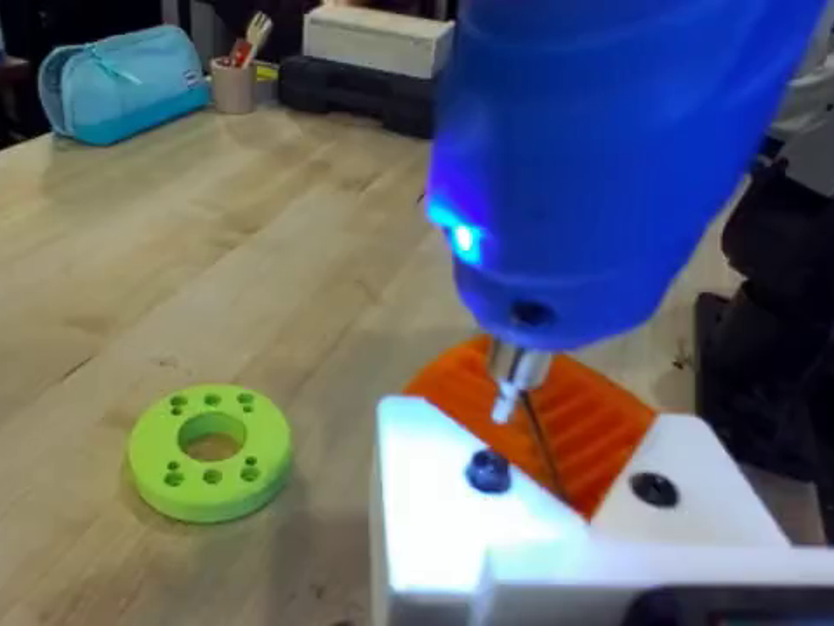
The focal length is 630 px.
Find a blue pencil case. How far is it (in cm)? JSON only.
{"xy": [120, 84], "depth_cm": 70.6}
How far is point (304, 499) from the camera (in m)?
0.348
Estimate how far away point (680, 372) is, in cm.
47.6
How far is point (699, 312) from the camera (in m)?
0.535
